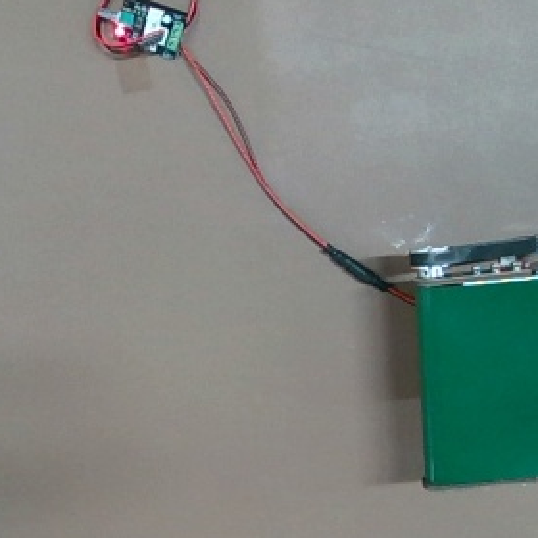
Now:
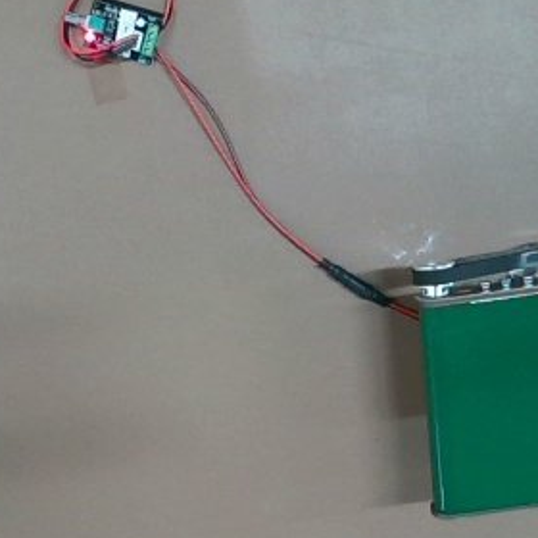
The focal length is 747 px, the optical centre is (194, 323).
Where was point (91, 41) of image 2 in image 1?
[120, 35]
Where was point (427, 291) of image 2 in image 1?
[423, 272]
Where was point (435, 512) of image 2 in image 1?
[425, 484]
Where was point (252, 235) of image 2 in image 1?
[262, 219]
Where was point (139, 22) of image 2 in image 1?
[165, 19]
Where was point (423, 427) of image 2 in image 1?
[417, 407]
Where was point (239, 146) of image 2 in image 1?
[252, 137]
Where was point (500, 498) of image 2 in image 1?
[487, 472]
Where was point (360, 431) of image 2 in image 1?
[357, 410]
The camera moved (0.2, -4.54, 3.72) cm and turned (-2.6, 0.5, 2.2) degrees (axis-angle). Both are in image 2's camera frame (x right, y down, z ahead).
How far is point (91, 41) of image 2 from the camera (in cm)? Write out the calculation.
Same point in image 1: (120, 35)
Lens distortion: small
With the camera's turn undone = (120, 35) rotated by (2.6, -0.5, -2.2) degrees = (100, -2)
Disparity in y = -2 - 41 = -43 px
Pixels from centre = -2 - 323 = -325 px
Depth = (focal length * move down - pixels from centre * move ahead) / disparity = (747 * (-4.54) - (-325) * 3.72) / (-43) = (-3391.38 - (-1209)) / (-43) = -2182.38 / (-43) = 50.8 cm
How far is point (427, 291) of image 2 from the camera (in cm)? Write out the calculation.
Same point in image 1: (423, 272)
Lens distortion: small
With the camera's turn undone = (423, 272) rotated by (2.6, -0.5, -2.2) degrees = (414, 229)
Disparity in y = 229 - 291 = -62 px
Pixels from centre = 229 - 323 = -94 px
Depth = (focal length * move down - pixels from centre * move ahead) / disparity = (747 * (-4.54) - (-94) * 3.72) / (-62) = (-3391.38 - (-349.68)) / (-62) = -3041.7 / (-62) = 49.1 cm
